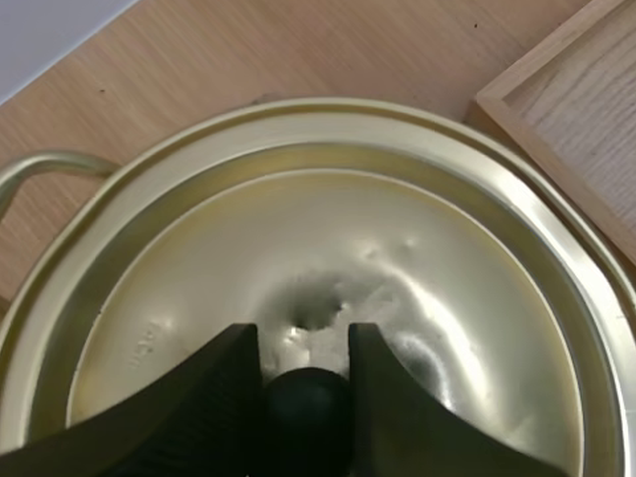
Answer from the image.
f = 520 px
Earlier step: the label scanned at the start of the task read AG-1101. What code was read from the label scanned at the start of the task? The label read AG-1101.
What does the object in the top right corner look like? A wooden tray or box
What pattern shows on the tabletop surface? Wood grain
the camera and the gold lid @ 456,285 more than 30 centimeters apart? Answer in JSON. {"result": false}
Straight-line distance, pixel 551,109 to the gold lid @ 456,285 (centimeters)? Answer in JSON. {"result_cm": 10.9}
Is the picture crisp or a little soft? A little soft
